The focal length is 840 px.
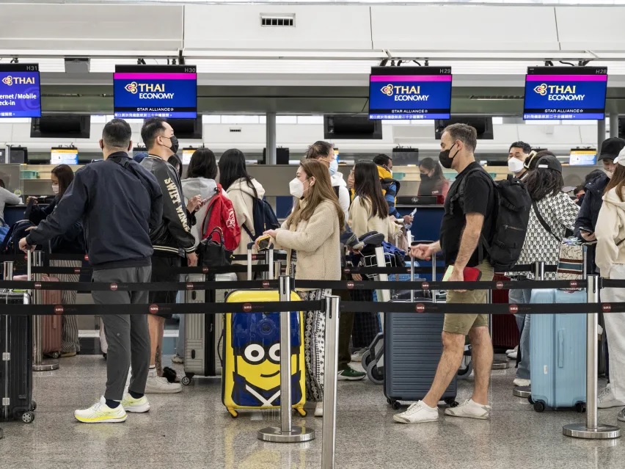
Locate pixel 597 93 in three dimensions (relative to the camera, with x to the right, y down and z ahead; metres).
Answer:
(3.87, -1.91, 11.39)

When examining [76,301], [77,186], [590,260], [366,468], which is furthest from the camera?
[76,301]

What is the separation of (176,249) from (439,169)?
8454 mm

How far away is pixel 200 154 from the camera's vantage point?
240 inches

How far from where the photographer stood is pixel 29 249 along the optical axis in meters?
5.74

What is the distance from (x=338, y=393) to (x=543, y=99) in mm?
7204

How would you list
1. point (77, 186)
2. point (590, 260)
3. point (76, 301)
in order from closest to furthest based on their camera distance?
point (77, 186)
point (590, 260)
point (76, 301)

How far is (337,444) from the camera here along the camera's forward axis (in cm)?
417

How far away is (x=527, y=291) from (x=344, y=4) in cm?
753

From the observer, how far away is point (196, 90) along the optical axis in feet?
36.3

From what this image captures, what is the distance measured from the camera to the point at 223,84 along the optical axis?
12.5 meters

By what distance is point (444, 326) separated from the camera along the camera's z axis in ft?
15.5

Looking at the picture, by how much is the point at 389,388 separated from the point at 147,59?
347 inches

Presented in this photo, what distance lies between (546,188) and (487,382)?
177cm

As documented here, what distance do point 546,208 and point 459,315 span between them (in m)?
1.80

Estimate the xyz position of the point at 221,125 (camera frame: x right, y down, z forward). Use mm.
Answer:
(-2270, -2739, 20918)

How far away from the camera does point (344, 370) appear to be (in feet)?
20.0

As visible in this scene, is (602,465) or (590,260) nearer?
(602,465)

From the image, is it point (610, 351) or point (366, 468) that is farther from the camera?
point (610, 351)

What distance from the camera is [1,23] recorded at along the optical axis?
1204cm

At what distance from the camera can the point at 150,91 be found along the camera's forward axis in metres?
11.2

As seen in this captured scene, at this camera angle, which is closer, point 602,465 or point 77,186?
point 602,465

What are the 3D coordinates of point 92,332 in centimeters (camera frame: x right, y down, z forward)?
(-227, 101, 860)
